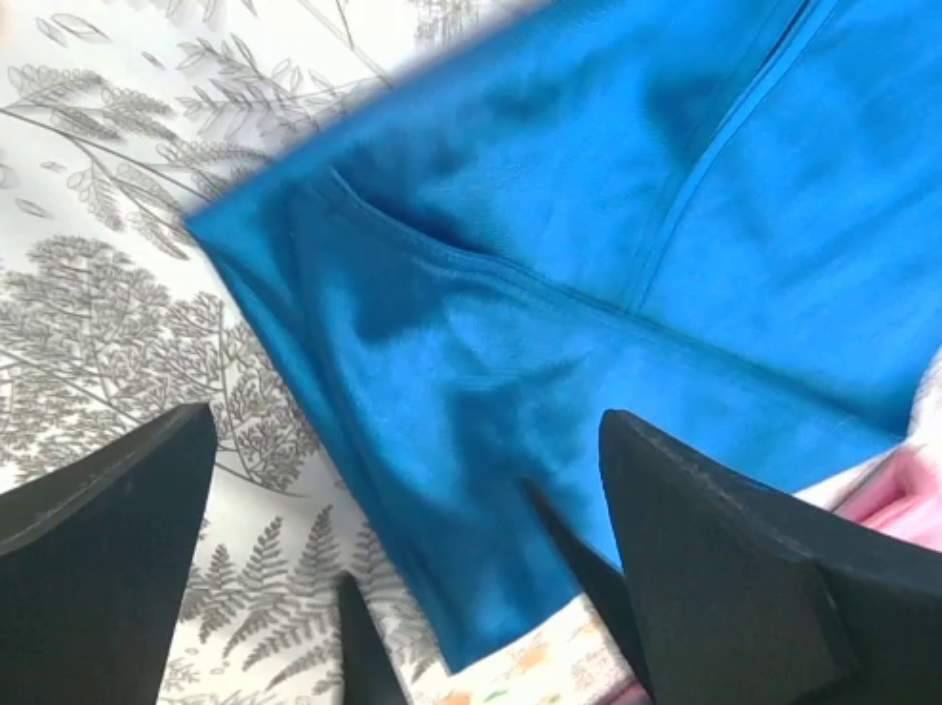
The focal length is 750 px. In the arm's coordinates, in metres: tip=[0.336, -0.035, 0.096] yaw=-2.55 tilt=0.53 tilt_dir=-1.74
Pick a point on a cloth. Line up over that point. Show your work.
Cloth: at (660, 204)
Going straight down, the gripper lands at: (314, 290)
Error right in the image ≈ 0.116 m
Error up in the image ≈ 0.009 m
Image right, in the arm's axes = (cos(yaw), sin(yaw)) = (cos(-2.55), sin(-2.55)) = (-0.830, -0.558)
Image up, in the arm's axes = (-sin(yaw), cos(yaw)) = (0.558, -0.830)
Move = error right × image right + error up × image up = 0.116 × (-0.830, -0.558) + 0.009 × (0.558, -0.830) = (-0.091, -0.072) m
Goal = tip + move = (0.336, -0.035) + (-0.091, -0.072) = (0.245, -0.107) m
Length of the move = √((-0.091)² + (-0.072)²) = 0.116 m
Lined up to begin with (within 0.02 m)? 0.116 ≥ 0.02, so no
